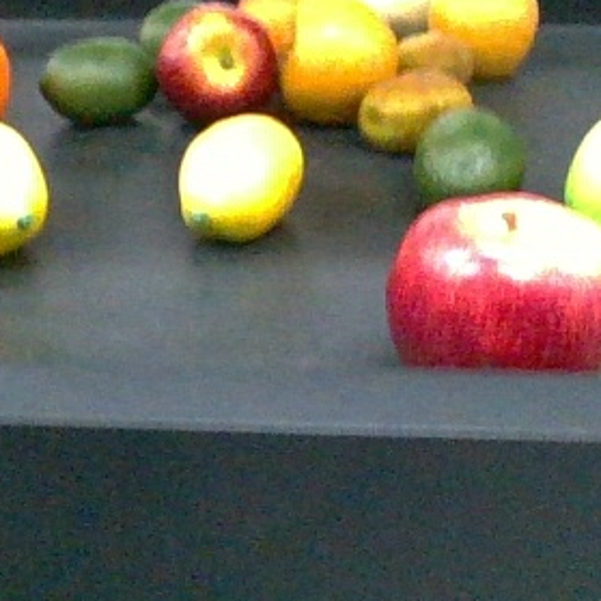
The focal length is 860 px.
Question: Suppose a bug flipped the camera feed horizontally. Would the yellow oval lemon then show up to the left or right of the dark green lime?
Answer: Right.

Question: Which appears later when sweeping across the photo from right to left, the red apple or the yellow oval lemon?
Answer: The yellow oval lemon.

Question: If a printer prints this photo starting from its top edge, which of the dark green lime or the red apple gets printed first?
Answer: The dark green lime.

